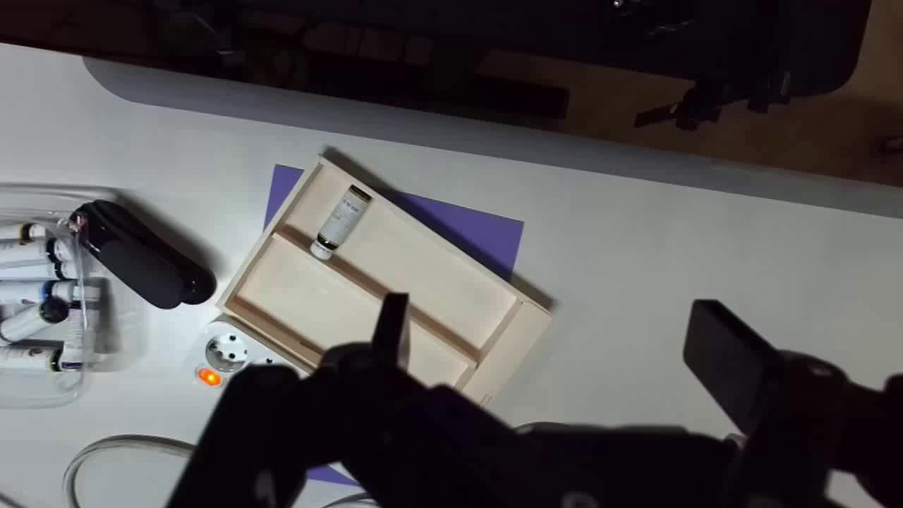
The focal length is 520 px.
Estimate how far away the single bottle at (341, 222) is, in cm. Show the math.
True span: about 7.8 cm
Edge pixels: (317, 257), (363, 191)
Span in pixels = sqrt((363 - 317)^2 + (257 - 191)^2) = 80 px
Distance from the camera = focal length * true span / span in pixels = 520 * 7.8 / 80 = 50.7 cm
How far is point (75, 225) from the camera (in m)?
0.46
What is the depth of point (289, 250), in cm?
51.5
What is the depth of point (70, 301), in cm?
49.6
